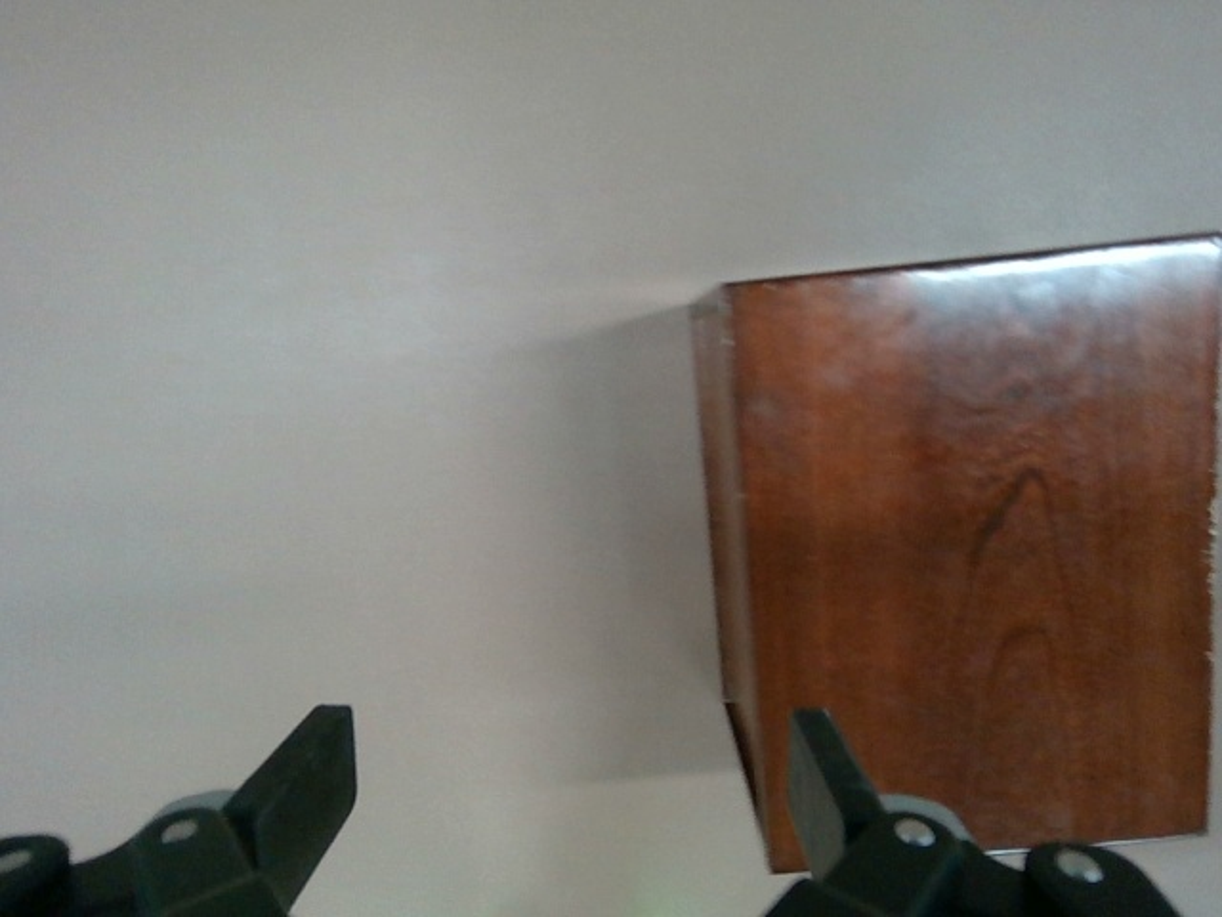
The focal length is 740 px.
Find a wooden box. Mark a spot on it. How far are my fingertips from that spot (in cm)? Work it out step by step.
Where the fingertips would meet: at (570, 746), depth ≈ 16.4 cm
Wooden box: at (961, 453), depth ≈ 39.6 cm
Ahead = object depth − fingertip depth = 39.6 − 16.4 = 23.2 cm
Right of the fingertips ≈ 19.5 cm
Down from the fingertips ≈ -6.9 cm
Straight-line distance = √(ahead² + right² + down²) = √(23.2² + 19.5² + (-6.9)²) = 31.1 cm
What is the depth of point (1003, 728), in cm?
42.1
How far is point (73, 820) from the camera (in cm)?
67.6
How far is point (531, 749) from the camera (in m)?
0.66
